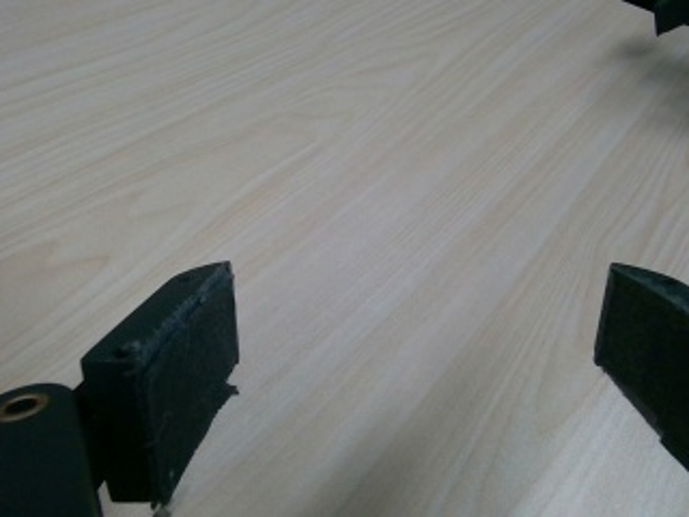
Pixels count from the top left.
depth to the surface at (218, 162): 0.23 m
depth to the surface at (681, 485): 0.15 m
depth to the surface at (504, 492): 0.15 m
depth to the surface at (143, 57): 0.29 m
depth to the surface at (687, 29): 0.37 m
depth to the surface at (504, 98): 0.29 m
